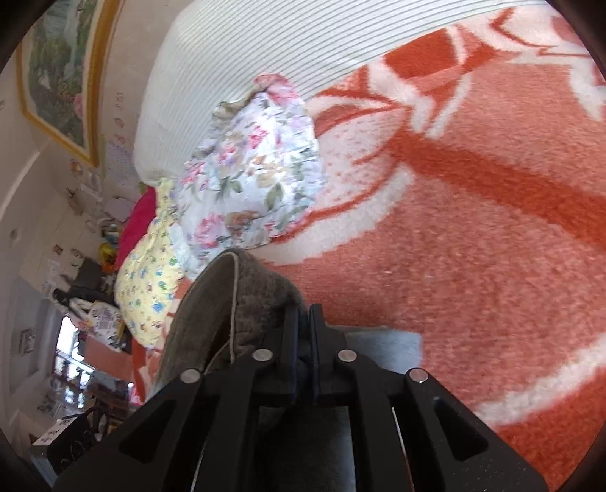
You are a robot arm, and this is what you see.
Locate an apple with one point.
I'd need a view that shows the apple, and this one doesn't.
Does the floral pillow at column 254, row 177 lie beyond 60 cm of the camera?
No.
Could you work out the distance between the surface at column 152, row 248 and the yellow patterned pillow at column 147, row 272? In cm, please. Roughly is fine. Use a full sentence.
The surface at column 152, row 248 and the yellow patterned pillow at column 147, row 272 sit about 9 cm from each other.
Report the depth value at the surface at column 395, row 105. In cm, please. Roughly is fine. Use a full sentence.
The camera is separated from the surface at column 395, row 105 by 28 cm.
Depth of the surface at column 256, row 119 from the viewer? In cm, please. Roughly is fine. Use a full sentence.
The estimated depth of the surface at column 256, row 119 from the camera is 35 cm.
